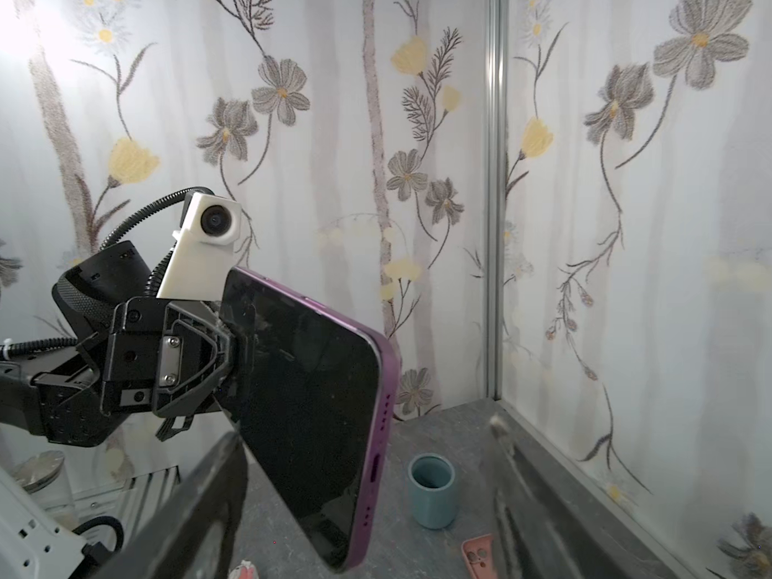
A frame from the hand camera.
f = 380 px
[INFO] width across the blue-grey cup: 8 cm
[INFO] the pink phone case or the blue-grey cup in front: the pink phone case
